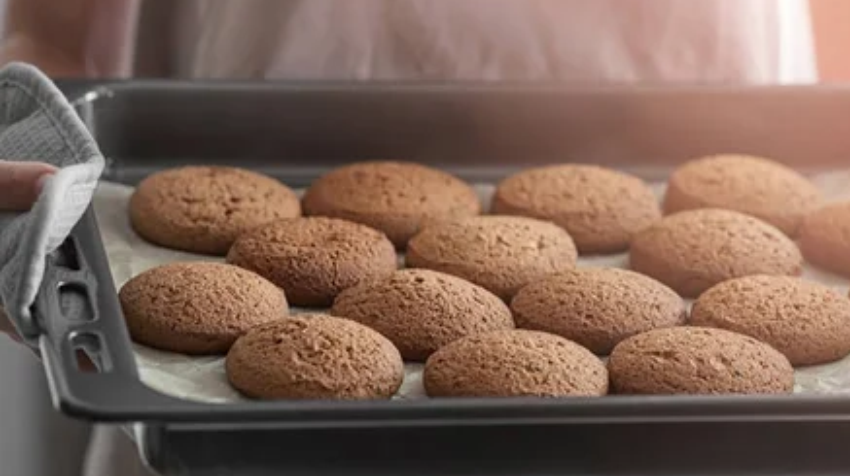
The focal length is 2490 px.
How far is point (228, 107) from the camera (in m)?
1.03
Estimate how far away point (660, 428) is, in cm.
76.3
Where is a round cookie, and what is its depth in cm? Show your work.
Position in the image: (697, 364)
Edge pixels: (609, 360), (792, 368)
Size in the image = sqrt((792 - 609)^2 + (368 - 360)^2) = 183 px
Physical size ≈ 6.4 cm
Depth = focal length * physical size / size in the image = 2490 * 6.4 / 183 = 87.1 cm
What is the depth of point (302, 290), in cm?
94.8
